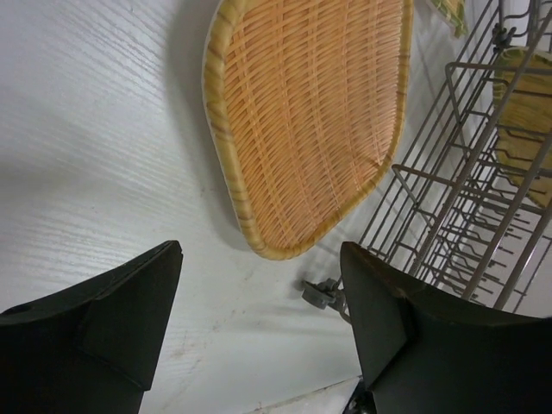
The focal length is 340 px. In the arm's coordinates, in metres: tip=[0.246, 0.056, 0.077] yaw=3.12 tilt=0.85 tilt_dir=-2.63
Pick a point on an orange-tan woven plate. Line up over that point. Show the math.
Orange-tan woven plate: at (305, 77)
Going straight down, the gripper lands at: (177, 196)
Gap right in the picture ~ 0.101 m
Gap up in the picture ~ 0.057 m
Picture right, in the arm's axes = (cos(yaw), sin(yaw)) = (cos(3.12), sin(3.12)) = (-1.000, 0.022)
Picture up, in the arm's axes = (-sin(yaw), cos(yaw)) = (-0.022, -1.000)
Move = gap right * picture right + gap up * picture up = 0.101 * (-1.000, 0.022) + 0.057 * (-0.022, -1.000) = (-0.102, -0.055) m
New position = tip + move = (0.246, 0.056) + (-0.102, -0.055) = (0.144, 0.001) m
Length of the move = sqrt((-0.102)**2 + (-0.055)**2) = 0.116 m
Lined up before moving (within 0.02 m)? 0.116 >= 0.02, so no
